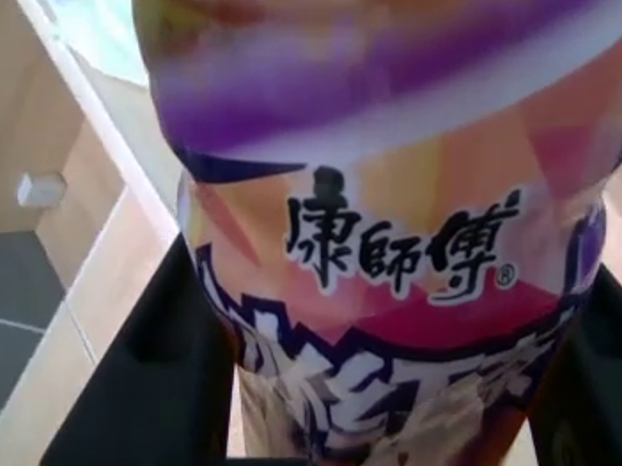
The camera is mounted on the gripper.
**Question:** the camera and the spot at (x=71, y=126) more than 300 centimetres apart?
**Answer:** No

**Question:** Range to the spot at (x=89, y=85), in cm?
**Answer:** Estimated at 41.7 centimetres.

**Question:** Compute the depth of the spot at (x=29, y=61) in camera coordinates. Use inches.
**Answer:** Estimated at 45.4 inches.

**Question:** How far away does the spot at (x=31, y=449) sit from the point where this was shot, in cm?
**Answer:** Its depth is about 55.3 centimetres.

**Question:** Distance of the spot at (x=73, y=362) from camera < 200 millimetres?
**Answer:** No

